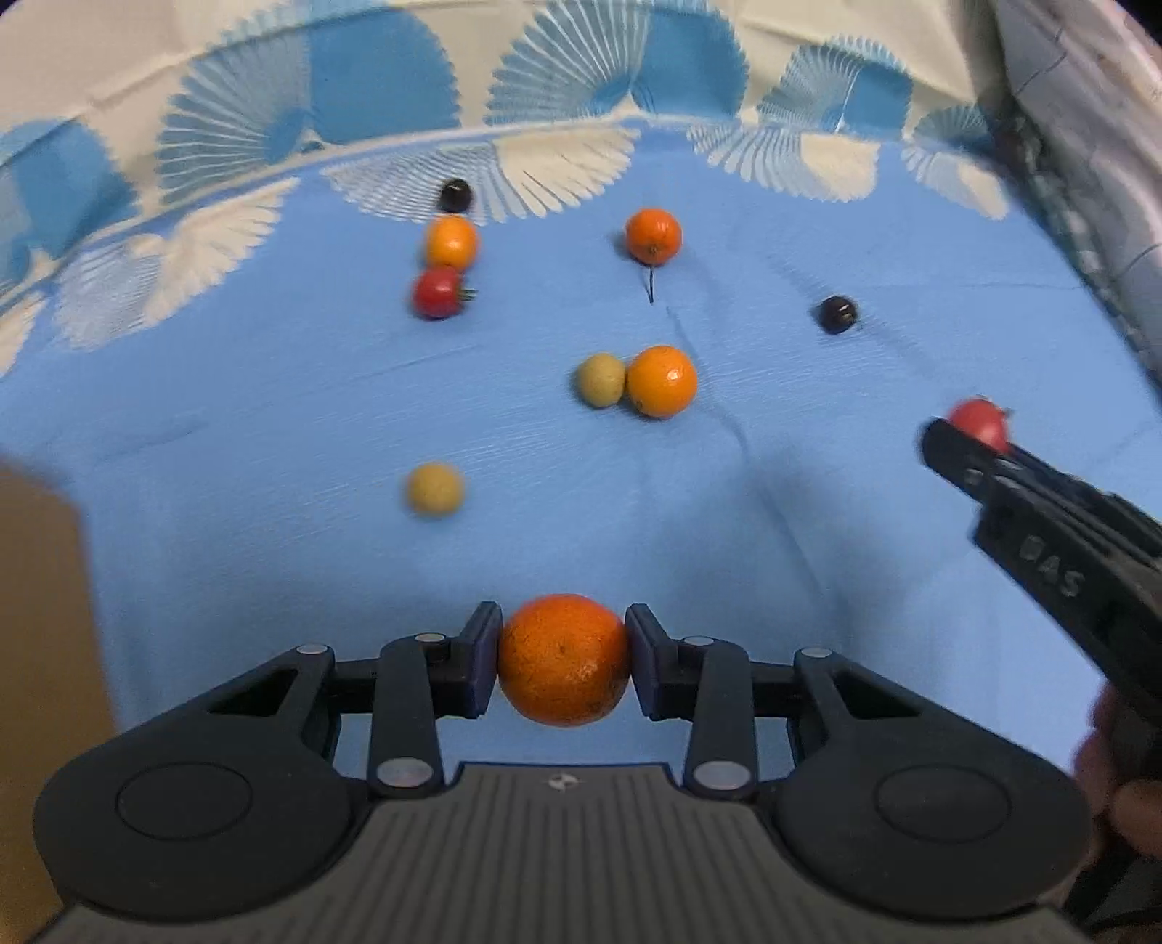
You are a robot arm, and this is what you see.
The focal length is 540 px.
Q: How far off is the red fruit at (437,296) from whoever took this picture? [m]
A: Roughly 0.294 metres from the viewpoint.
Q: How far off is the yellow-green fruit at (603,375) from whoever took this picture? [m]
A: Roughly 0.279 metres from the viewpoint.
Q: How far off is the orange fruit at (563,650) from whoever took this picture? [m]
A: Roughly 0.119 metres from the viewpoint.
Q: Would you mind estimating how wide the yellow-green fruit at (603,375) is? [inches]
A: Around 1.0 inches, I'd say.
